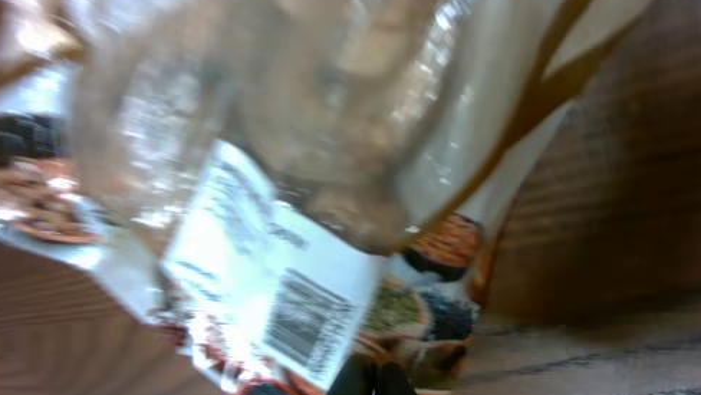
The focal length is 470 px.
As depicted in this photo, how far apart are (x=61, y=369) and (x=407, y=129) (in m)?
0.223

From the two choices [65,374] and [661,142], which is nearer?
[661,142]

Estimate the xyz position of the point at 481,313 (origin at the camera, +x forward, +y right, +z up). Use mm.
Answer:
(106, 31, -27)

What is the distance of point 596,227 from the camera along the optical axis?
0.089m

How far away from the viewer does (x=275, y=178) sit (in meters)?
0.098

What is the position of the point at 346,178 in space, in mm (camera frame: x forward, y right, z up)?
(94, -1, 4)

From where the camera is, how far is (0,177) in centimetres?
12.7

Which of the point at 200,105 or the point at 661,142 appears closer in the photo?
the point at 661,142

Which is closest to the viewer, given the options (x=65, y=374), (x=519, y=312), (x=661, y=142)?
(x=661, y=142)

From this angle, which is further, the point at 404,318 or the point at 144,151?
the point at 144,151

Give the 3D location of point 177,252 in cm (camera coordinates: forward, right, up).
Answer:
(11.2, -4.1, -1.3)

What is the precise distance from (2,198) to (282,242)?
0.276ft

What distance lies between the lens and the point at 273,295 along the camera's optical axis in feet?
0.323

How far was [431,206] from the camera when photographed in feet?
0.291

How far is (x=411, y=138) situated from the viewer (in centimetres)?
9.2

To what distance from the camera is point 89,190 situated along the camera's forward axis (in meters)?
0.123

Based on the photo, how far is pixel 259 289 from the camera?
3.95 inches

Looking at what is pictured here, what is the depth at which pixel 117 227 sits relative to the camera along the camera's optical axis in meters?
0.121

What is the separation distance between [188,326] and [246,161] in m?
0.046

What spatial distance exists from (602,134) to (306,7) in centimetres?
6.4

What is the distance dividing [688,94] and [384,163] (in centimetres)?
5.5

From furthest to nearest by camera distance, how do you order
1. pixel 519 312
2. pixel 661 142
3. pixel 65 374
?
1. pixel 65 374
2. pixel 519 312
3. pixel 661 142

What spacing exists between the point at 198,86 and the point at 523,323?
0.092m
